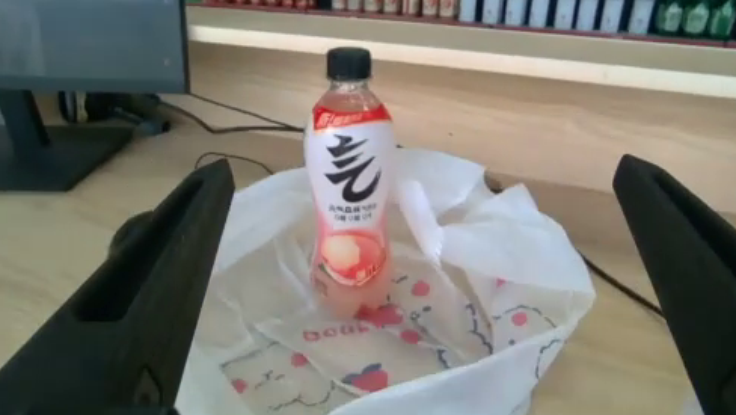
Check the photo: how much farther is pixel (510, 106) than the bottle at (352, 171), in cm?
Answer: ~25.2 cm
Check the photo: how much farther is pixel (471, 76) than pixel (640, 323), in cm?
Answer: ~18.9 cm
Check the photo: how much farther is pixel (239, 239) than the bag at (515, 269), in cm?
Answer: ~6.0 cm
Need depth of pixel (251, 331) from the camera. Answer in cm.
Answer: ~39.2 cm
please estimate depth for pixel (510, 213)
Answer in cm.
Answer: ~36.1 cm
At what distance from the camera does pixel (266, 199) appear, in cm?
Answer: ~41.7 cm
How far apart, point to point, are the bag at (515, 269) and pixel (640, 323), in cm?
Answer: ~13.6 cm
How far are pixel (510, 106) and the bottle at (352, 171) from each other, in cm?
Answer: ~32.6 cm
